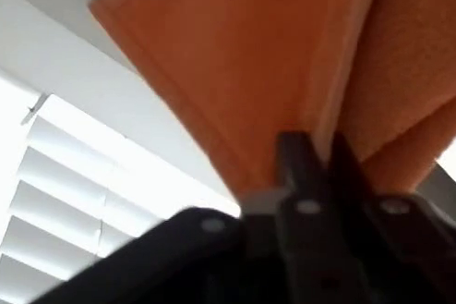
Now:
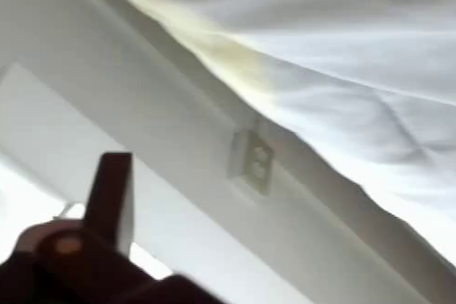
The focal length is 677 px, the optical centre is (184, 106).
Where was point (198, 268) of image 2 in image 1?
[164, 145]
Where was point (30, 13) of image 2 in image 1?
out of view
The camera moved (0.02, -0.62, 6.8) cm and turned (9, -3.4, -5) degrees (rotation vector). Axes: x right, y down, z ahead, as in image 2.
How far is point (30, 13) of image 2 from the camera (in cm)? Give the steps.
In image 1: out of view, so can't triangulate
Depth ≈ 90.4 cm
